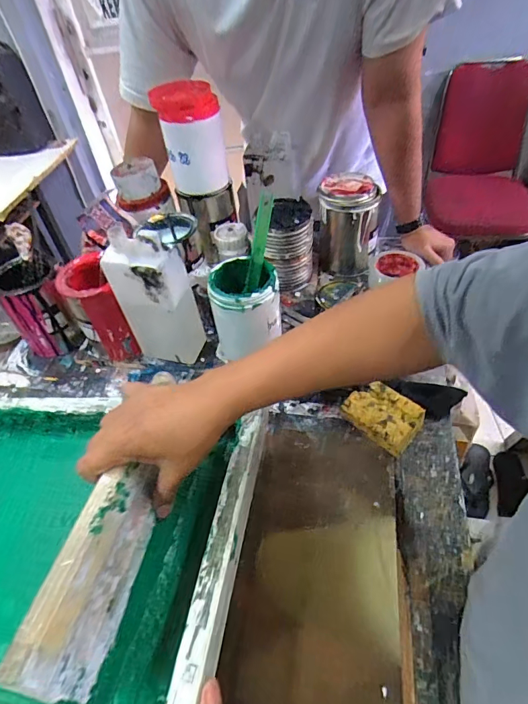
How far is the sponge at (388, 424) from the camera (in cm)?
55.7
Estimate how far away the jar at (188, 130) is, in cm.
70.0
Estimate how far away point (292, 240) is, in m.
0.695
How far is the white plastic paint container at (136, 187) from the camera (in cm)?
76.7
